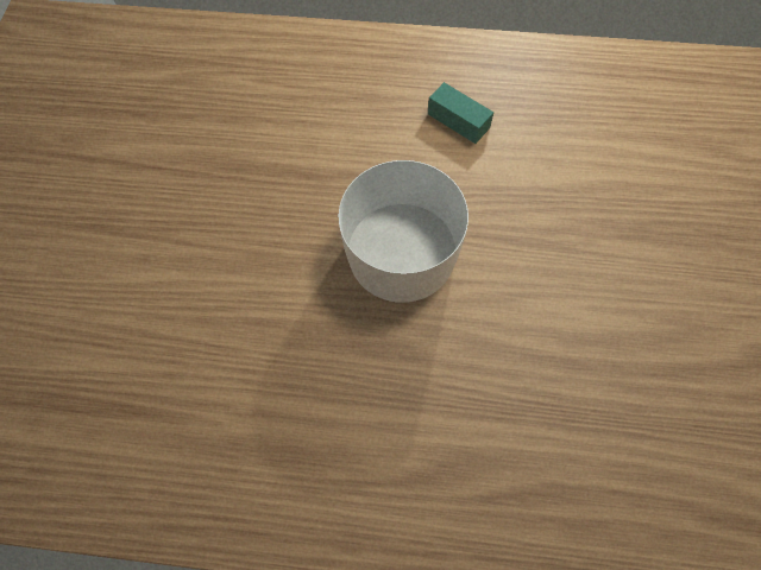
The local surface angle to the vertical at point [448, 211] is 4°.
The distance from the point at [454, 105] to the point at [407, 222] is 21.3 centimetres.
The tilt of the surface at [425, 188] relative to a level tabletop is 87°.
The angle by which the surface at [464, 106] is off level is 0°.
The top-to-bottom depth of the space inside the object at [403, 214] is 10.7 centimetres.
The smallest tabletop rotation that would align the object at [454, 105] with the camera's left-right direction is 39°.
